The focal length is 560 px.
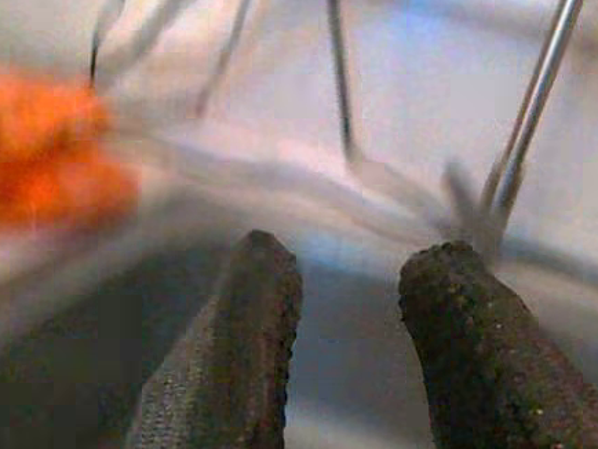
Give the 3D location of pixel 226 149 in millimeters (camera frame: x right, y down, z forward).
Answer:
(-69, -72, 531)

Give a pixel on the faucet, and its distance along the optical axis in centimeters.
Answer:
(539,79), 39.5 centimeters

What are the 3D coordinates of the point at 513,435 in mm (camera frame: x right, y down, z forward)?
(25, 24, 62)

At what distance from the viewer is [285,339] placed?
7.8cm

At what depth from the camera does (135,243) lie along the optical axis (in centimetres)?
37.4

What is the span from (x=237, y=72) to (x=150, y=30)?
0.291ft

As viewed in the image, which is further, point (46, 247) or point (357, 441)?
point (357, 441)

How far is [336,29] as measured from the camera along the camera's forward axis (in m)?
0.41

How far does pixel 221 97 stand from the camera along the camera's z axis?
0.52 m

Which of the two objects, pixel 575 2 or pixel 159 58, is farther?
pixel 159 58

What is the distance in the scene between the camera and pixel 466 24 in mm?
447

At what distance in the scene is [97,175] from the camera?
0.41m

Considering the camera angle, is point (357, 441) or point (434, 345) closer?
point (434, 345)

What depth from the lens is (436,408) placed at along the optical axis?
8.1cm

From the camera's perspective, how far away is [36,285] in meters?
0.30

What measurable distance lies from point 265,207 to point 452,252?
39.3cm

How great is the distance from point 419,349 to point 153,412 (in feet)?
0.15
